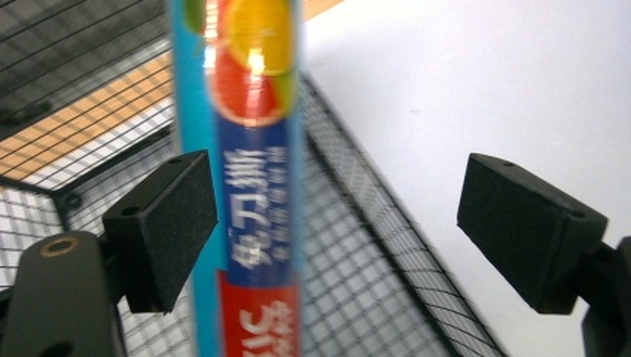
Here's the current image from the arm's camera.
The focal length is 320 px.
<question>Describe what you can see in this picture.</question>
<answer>A colourful tube-shaped package with fruit pictures stands between two gripper fingers, with dark wire mesh behind it and a plain white surface to the right.</answer>
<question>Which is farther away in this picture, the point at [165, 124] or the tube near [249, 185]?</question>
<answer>the point at [165, 124]</answer>
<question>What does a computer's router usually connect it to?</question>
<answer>A network or the internet</answer>
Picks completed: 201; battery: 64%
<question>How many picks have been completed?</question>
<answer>201 picks</answer>
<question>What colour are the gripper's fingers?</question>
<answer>The gripper's fingers are black.</answer>
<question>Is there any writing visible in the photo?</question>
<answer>Yes, there is writing visible.</answer>
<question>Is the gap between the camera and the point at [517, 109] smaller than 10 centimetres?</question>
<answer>no</answer>
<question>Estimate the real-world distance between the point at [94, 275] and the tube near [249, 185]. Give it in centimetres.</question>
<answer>7.7 centimetres</answer>
